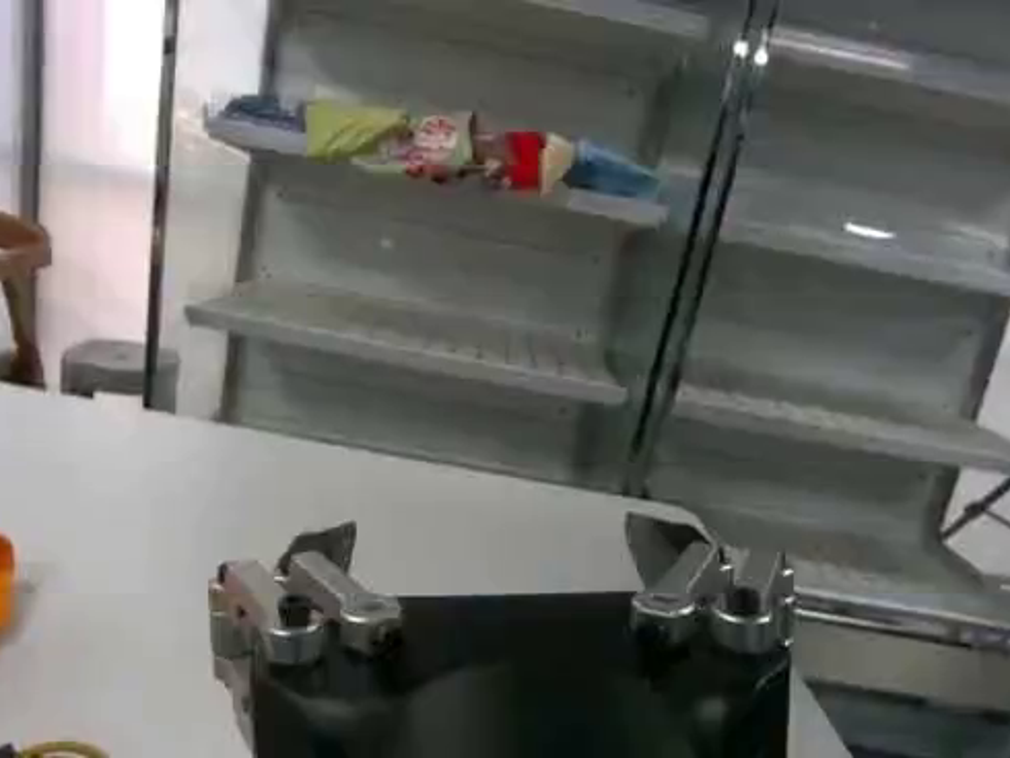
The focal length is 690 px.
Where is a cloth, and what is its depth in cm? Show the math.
Location: (351, 126)
Edge pixels: (308, 130), (407, 130)
Apparent size = 407 − 308 = 99 px
Actual size ≈ 18.3 cm
Depth = focal length × actual size ÷ apparent size = 690 × 18.3 ÷ 99 = 127.5 cm
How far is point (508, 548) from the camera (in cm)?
55.9
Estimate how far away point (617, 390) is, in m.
1.39
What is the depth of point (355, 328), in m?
1.43
